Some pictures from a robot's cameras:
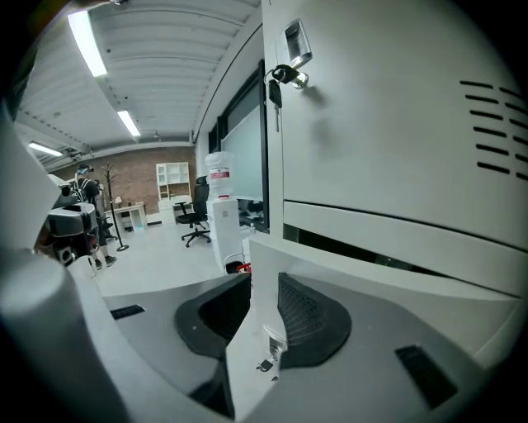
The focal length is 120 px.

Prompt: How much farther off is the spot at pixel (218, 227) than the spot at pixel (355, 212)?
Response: 1.1 meters

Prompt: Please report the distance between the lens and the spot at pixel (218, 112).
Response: 2.1 meters

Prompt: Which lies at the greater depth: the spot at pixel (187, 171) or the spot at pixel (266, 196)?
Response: the spot at pixel (187, 171)

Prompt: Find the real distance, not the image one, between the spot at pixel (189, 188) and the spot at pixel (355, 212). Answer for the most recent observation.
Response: 4.5 meters

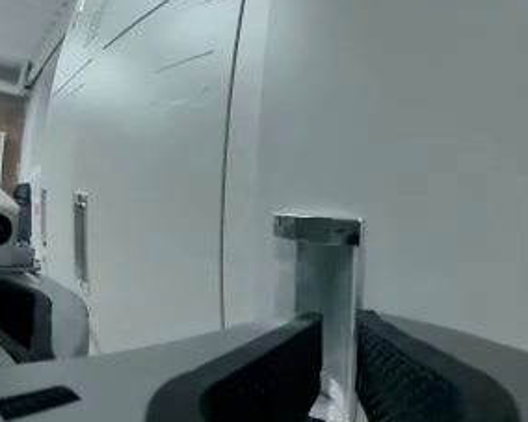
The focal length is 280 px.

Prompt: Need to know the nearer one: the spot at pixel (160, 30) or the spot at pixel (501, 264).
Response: the spot at pixel (501, 264)

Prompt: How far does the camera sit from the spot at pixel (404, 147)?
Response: 0.1 meters

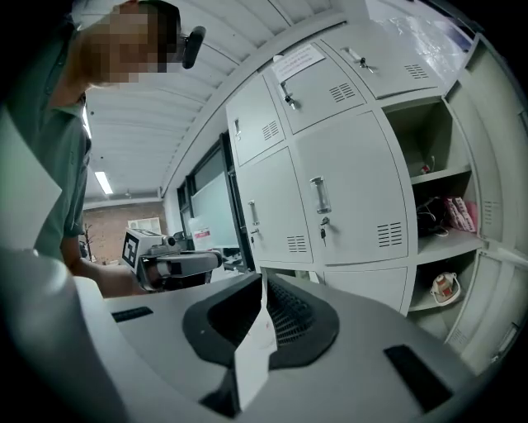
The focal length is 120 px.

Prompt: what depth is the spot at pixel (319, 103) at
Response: 0.3 meters

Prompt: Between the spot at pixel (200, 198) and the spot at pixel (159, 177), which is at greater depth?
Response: the spot at pixel (159, 177)

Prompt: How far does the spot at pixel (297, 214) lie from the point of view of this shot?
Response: 0.4 meters

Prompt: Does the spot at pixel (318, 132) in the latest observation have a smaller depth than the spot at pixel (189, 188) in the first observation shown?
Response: yes

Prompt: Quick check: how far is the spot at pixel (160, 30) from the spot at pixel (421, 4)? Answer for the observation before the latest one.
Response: 0.2 meters

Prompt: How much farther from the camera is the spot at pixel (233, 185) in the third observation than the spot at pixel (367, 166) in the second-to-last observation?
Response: 1.6 meters

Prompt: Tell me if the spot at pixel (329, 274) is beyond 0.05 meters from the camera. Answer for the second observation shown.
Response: yes

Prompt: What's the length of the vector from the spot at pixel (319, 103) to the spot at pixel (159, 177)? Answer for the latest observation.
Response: 4.1 meters

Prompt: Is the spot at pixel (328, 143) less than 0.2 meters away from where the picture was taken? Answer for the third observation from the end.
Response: yes

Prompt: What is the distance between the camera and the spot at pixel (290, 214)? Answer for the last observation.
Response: 0.4 meters

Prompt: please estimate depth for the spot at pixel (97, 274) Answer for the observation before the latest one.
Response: 0.3 meters

